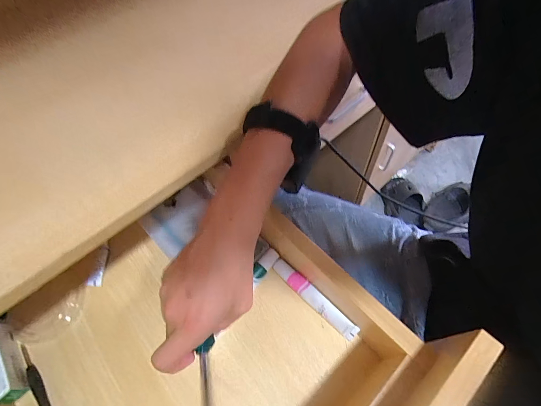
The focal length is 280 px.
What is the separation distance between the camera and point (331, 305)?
31.8cm

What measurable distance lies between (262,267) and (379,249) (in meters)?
0.209

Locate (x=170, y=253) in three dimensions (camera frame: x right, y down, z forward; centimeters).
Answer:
(-13.5, 6.8, 38.0)

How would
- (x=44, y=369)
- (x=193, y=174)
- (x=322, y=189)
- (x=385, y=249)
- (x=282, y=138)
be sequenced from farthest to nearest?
(x=322, y=189) > (x=385, y=249) > (x=44, y=369) > (x=193, y=174) > (x=282, y=138)

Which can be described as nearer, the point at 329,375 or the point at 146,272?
the point at 329,375

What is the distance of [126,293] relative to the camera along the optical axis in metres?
0.363

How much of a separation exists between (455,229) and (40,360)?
1.089 meters

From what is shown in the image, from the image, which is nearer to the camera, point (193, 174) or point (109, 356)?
point (193, 174)

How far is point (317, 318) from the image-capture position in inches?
13.03

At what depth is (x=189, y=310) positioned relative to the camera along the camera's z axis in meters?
0.226

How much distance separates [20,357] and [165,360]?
0.228 m

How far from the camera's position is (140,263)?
380mm

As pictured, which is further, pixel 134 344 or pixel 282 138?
pixel 134 344

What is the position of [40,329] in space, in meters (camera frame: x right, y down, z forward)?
(-0.283, 0.155, 0.345)

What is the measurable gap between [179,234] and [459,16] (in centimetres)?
36.8

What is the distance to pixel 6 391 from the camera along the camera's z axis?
0.290 m

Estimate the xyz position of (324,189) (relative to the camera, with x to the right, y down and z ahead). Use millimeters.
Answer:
(178, -45, 931)

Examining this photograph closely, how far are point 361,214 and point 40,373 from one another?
0.489 metres

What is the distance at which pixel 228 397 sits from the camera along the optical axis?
0.979 ft

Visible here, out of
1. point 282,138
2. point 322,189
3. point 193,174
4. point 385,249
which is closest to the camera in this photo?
point 282,138

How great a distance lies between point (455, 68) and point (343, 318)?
0.258 meters

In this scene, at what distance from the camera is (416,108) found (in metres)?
0.543

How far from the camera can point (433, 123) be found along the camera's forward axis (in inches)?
22.63
